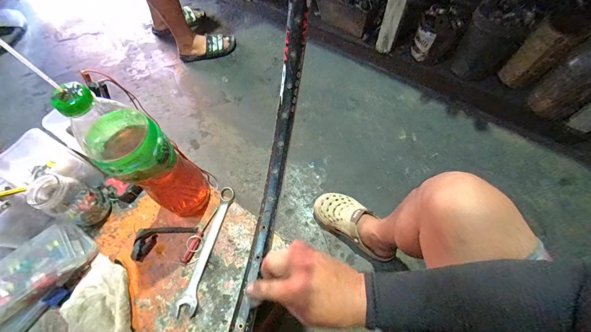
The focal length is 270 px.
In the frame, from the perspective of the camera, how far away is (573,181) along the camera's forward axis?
927 mm

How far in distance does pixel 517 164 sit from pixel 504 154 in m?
0.05

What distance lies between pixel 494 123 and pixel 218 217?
1100mm

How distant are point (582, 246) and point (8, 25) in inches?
108.54

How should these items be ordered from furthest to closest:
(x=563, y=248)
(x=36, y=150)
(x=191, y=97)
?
1. (x=191, y=97)
2. (x=563, y=248)
3. (x=36, y=150)

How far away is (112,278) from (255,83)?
950 mm

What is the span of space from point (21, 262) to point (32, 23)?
5.902 feet

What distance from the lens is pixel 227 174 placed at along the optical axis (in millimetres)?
1031

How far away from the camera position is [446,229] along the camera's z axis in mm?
395

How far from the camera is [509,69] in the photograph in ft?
3.37

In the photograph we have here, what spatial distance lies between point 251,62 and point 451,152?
0.94 meters

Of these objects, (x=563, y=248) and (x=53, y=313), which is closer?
(x=53, y=313)

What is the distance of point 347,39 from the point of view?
1.22 metres

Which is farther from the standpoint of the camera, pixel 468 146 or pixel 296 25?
pixel 468 146

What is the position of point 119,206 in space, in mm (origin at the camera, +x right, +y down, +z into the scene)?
(-315, 73, 486)

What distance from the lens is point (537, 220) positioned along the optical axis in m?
0.90

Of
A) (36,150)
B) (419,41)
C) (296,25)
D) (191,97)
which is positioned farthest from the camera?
(191,97)

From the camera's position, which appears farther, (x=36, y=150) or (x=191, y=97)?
(x=191, y=97)

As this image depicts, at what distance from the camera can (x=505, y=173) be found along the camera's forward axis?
0.99 meters

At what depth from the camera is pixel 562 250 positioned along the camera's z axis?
0.86 m

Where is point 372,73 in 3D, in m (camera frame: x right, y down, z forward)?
(0.338, -0.407, 1.192)

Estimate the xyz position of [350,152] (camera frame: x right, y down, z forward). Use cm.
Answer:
(21.4, -5.3, 104.9)

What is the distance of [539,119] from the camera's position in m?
1.00
